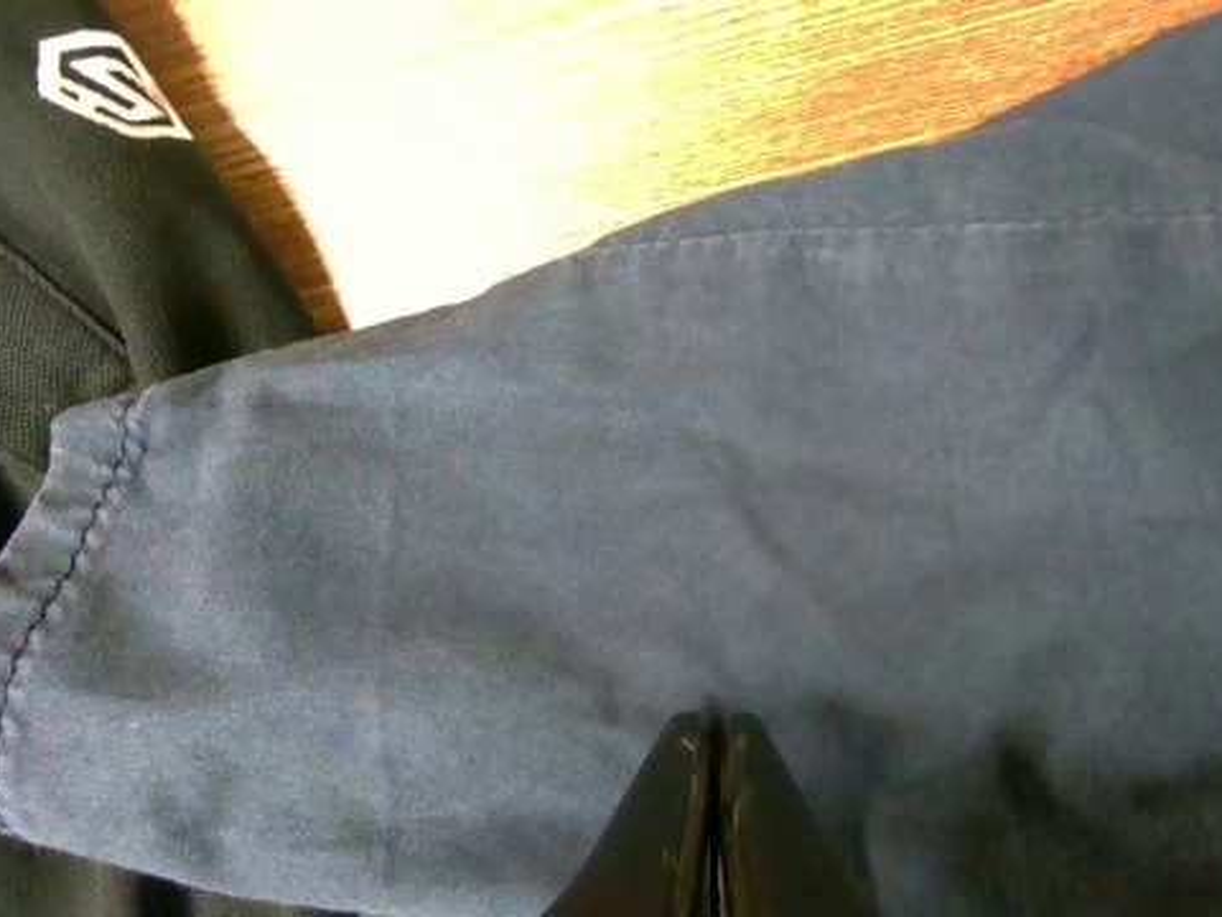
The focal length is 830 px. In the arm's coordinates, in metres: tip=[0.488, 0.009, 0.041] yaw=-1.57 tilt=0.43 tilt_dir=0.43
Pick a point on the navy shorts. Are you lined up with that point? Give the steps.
Navy shorts: pixel (976, 485)
Where the gripper would land: (732, 712)
Error right in the image ≈ 0.030 m
Error up in the image ≈ 0.029 m
Image right, in the arm's axes = (cos(yaw), sin(yaw)) = (cos(-1.57), sin(-1.57)) = (0.001, -1.000)
Image up, in the arm's axes = (-sin(yaw), cos(yaw)) = (1.000, 0.001)
Move = error right × image right + error up × image up = 0.030 × (0.001, -1.000) + 0.029 × (1.000, 0.001) = (0.029, -0.030) m
New position = tip + move = (0.488, 0.009) + (0.029, -0.030) = (0.517, -0.021) m
Distance to move = √(0.029² + (-0.030)²) = 0.042 m
Lined up (within 0.02 m)? 0.042 ≥ 0.02, so no
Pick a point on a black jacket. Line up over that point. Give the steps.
Black jacket: pixel (11, 281)
Where the gripper would land: (732, 712)
Error right in the image ≈ -0.122 m
Error up in the image ≈ 0.059 m
Image right, in the arm's axes = (cos(yaw), sin(yaw)) = (cos(-1.57), sin(-1.57)) = (0.001, -1.000)
Image up, in the arm's axes = (-sin(yaw), cos(yaw)) = (1.000, 0.001)
Move = error right × image right + error up × image up = -0.122 × (0.001, -1.000) + 0.059 × (1.000, 0.001) = (0.059, 0.122) m
New position = tip + move = (0.488, 0.009) + (0.059, 0.122) = (0.547, 0.131) m
Distance to move = √(0.059² + 0.122²) = 0.136 m
Lined up already (within 0.02 m)? 0.136 ≥ 0.02, so no
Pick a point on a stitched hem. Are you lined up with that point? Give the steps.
Stitched hem: pixel (47, 587)
Where the gripper would land: (732, 712)
Error right in the image ≈ -0.088 m
Error up in the image ≈ 0.015 m
Image right, in the arm's axes = (cos(yaw), sin(yaw)) = (cos(-1.57), sin(-1.57)) = (0.001, -1.000)
Image up, in the arm's axes = (-sin(yaw), cos(yaw)) = (1.000, 0.001)
Move = error right × image right + error up × image up = -0.088 × (0.001, -1.000) + 0.015 × (1.000, 0.001) = (0.015, 0.088) m
New position = tip + move = (0.488, 0.009) + (0.015, 0.088) = (0.503, 0.097) m
Distance to move = √(0.015² + 0.088²) = 0.089 m
Lined up (within 0.02 m)? 0.089 ≥ 0.02, so no
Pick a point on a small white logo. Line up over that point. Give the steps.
Small white logo: pixel (115, 82)
Where the gripper would land: (732, 712)
Error right in the image ≈ -0.109 m
Error up in the image ≈ 0.092 m
Image right, in the arm's axes = (cos(yaw), sin(yaw)) = (cos(-1.57), sin(-1.57)) = (0.001, -1.000)
Image up, in the arm's axes = (-sin(yaw), cos(yaw)) = (1.000, 0.001)
Move = error right × image right + error up × image up = -0.109 × (0.001, -1.000) + 0.092 × (1.000, 0.001) = (0.092, 0.109) m
New position = tip + move = (0.488, 0.009) + (0.092, 0.109) = (0.580, 0.118) m
Distance to move = √(0.092² + 0.109²) = 0.143 m
Lined up already (within 0.02 m)? 0.143 ≥ 0.02, so no
